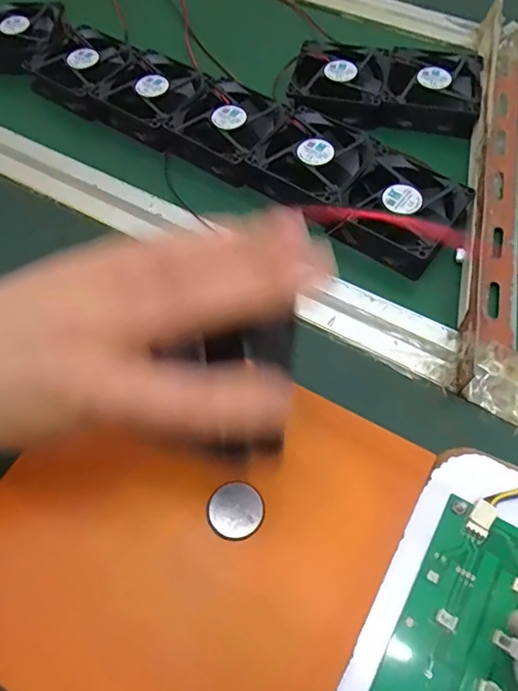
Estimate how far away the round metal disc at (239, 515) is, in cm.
27.0
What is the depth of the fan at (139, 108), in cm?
44.9
